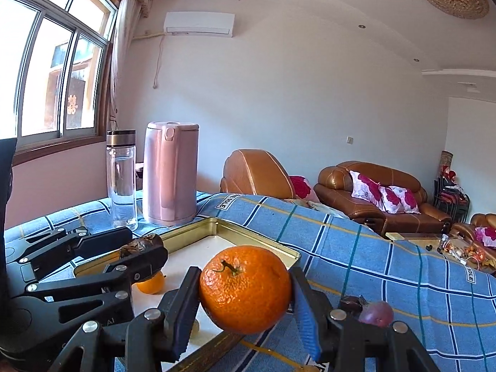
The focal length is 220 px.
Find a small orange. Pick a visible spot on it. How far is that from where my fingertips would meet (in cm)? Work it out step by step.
Where the fingertips would meet: pixel (245, 275), depth ≈ 12.9 cm
Small orange: pixel (245, 287), depth ≈ 9.1 cm
Forward = object depth − fingertip depth = 9.1 − 12.9 = -3.8 cm
Right of the fingertips ≈ 0.0 cm
Down from the fingertips ≈ -0.5 cm
Total distance = √(forward² + right² + down²) = √((-3.8)² + 0.0² + (-0.5)²) = 3.8 cm
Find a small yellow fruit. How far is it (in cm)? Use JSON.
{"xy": [152, 285], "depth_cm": 26.0}
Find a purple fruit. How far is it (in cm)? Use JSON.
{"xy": [378, 313], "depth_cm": 21.9}
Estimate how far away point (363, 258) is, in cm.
37.2
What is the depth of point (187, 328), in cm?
8.2
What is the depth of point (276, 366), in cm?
19.3
